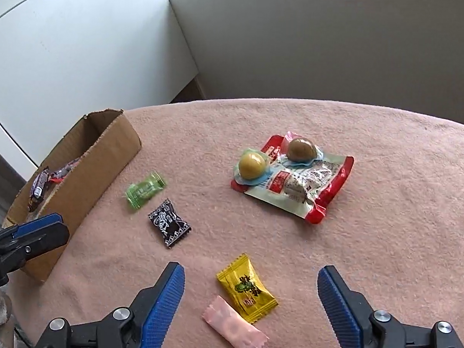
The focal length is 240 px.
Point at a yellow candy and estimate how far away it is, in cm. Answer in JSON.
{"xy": [247, 288], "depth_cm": 15.7}
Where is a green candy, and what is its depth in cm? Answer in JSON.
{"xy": [143, 190], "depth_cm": 24.7}
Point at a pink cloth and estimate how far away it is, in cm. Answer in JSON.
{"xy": [420, 233], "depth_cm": 15.4}
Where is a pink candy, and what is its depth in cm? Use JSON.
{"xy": [236, 327], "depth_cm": 14.8}
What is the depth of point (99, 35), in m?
0.374
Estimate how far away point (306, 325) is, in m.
0.142
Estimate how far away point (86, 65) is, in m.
0.377
